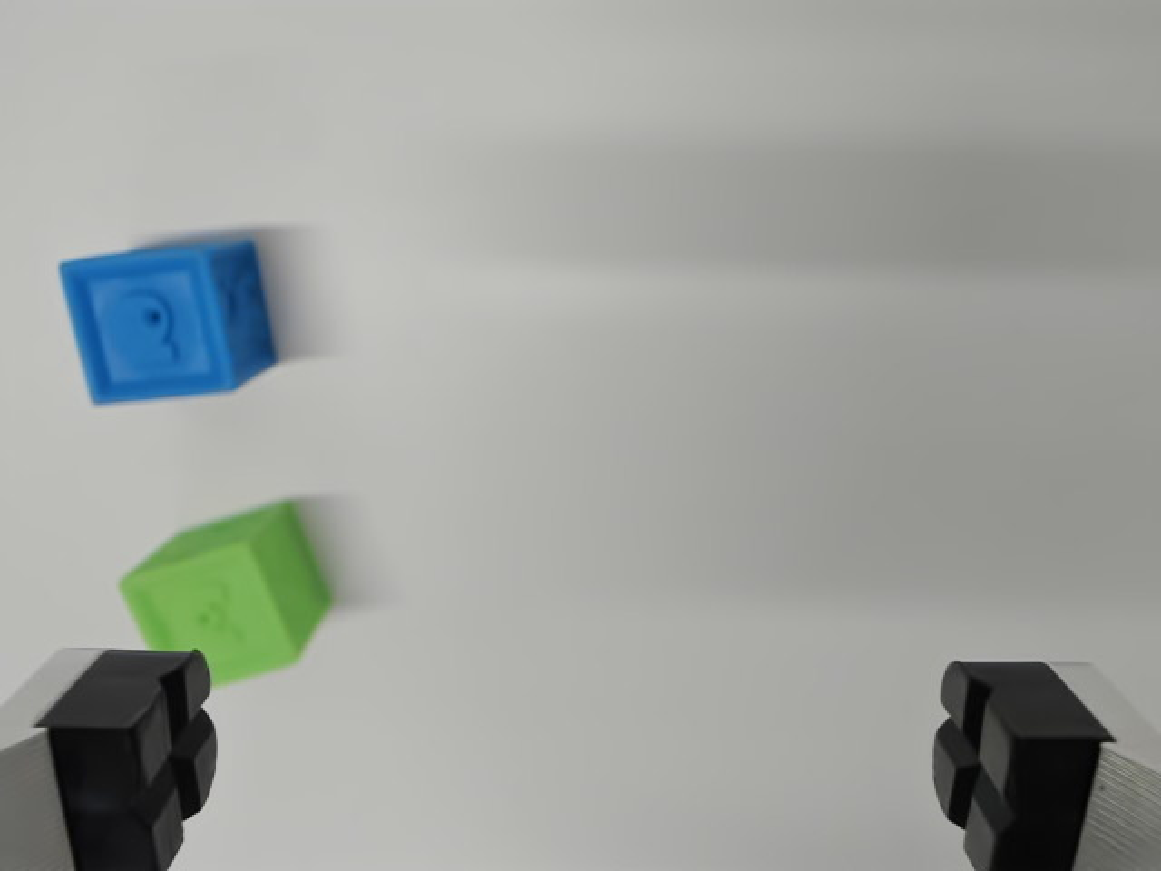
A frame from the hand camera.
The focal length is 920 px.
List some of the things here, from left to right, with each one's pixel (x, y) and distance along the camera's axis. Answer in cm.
blue cube block: [147, 323], 33.9 cm
green cube block: [247, 592], 36.7 cm

